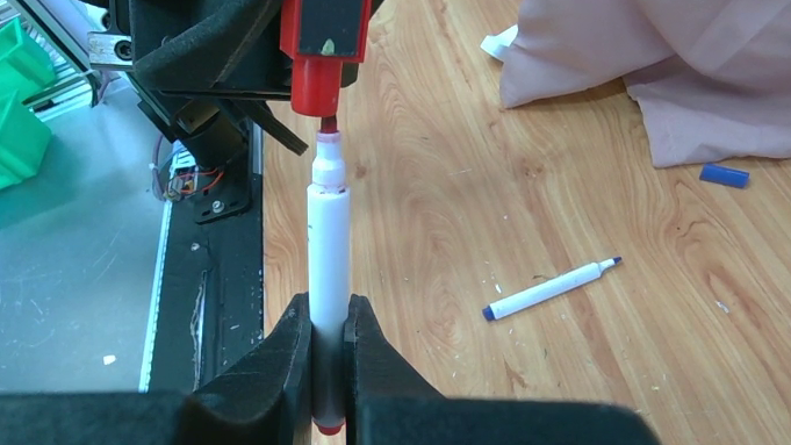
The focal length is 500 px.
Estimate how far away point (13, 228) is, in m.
0.69
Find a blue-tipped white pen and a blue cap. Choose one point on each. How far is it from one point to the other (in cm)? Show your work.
Blue-tipped white pen: at (587, 273), depth ≈ 37.9 cm
Blue cap: at (717, 174), depth ≈ 38.7 cm
Offset in the image plane ≈ 13.2 cm
Depth offset = 38.7 − 37.9 = 0.8 cm
Total distance = √(offset in the image plane² + depth offset²) = √(13.2² + 0.8²) = 13.2 cm
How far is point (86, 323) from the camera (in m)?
0.54
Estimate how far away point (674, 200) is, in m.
0.40
